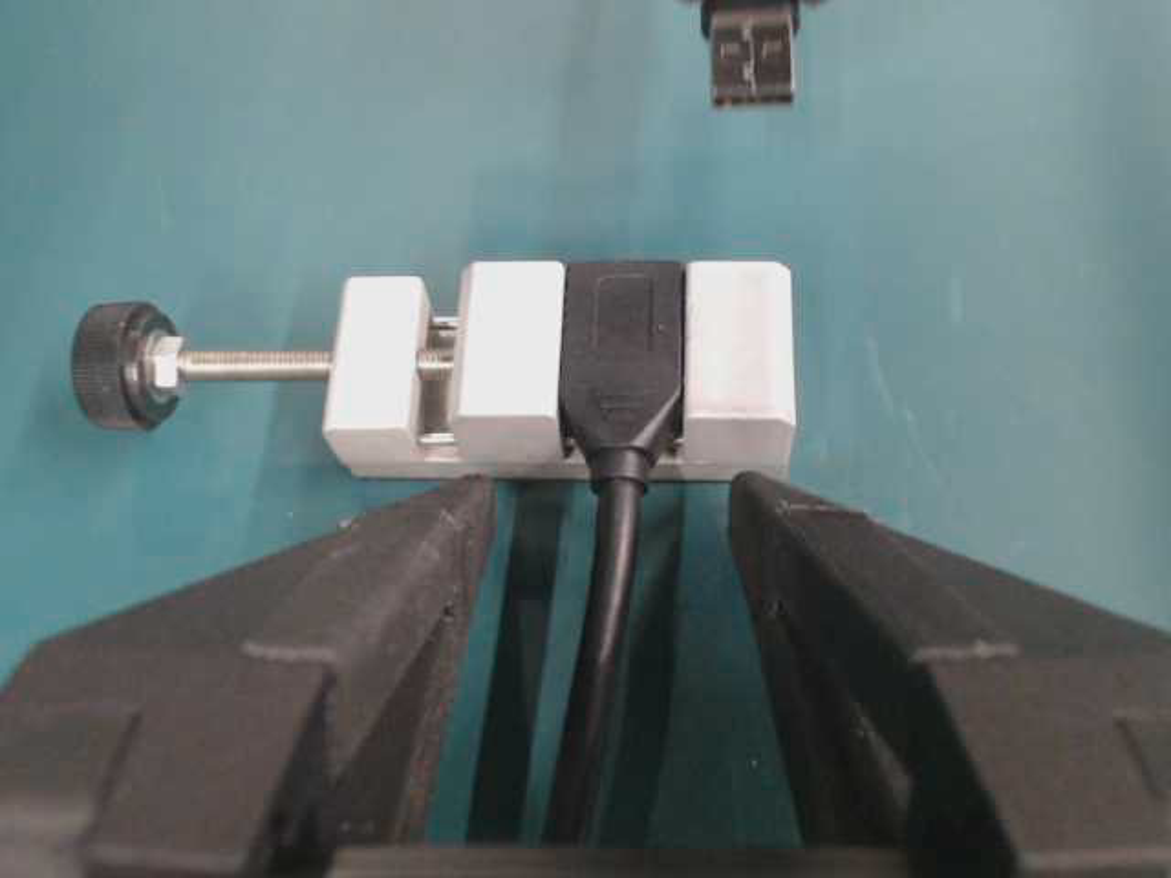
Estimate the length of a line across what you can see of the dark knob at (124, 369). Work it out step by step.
True span ≈ 1.7 cm
Endpoints: (124, 302), (124, 428)
Span in the image = 428 - 302 = 126 px
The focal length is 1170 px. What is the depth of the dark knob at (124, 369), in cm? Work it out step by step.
Depth = focal length · true span / span in the image = 1170 · 1.7 / 126 = 15.8 cm
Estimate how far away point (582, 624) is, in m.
0.14
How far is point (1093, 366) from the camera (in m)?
0.17
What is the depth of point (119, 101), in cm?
20.7
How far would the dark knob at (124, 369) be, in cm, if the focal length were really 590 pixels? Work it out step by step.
Depth = focal length · true span / span in the image = 590 · 1.7 / 126 = 8.0 cm
